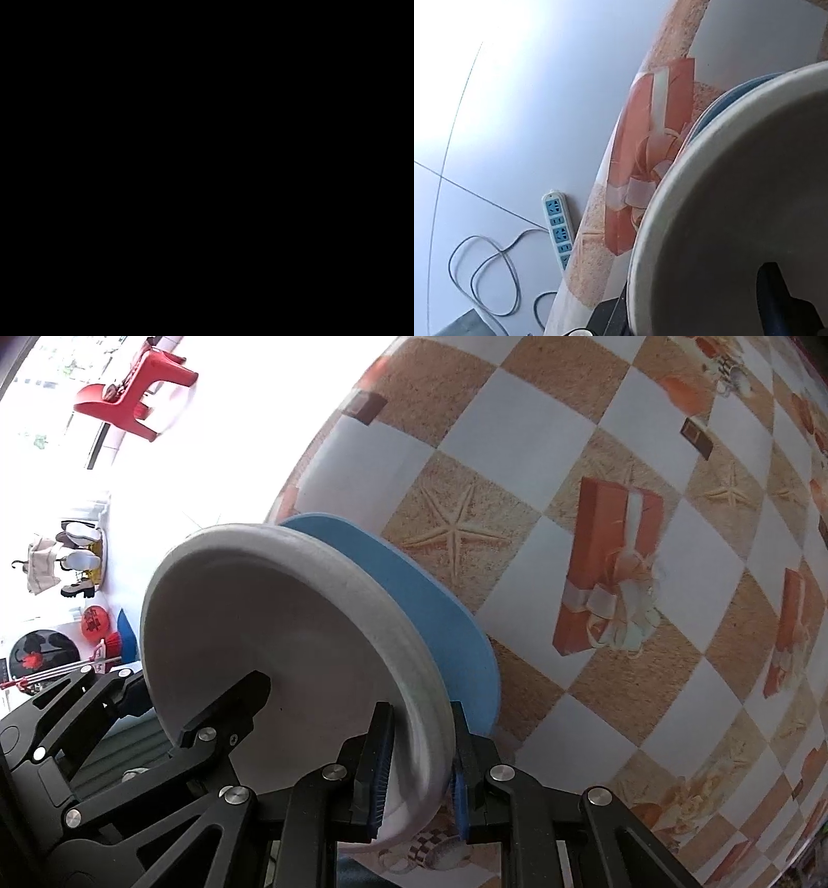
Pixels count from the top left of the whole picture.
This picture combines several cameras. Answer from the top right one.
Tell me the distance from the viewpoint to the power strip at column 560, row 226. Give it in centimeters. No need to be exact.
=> 78
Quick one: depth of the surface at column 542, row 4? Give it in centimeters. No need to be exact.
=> 83
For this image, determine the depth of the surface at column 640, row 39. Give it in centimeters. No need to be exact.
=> 75
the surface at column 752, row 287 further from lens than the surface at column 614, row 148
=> no
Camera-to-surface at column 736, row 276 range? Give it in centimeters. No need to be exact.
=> 11
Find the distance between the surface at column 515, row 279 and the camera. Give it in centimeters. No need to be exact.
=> 83
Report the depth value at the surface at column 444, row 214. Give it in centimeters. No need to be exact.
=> 90
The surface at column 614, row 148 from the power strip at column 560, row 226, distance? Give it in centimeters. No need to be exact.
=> 63
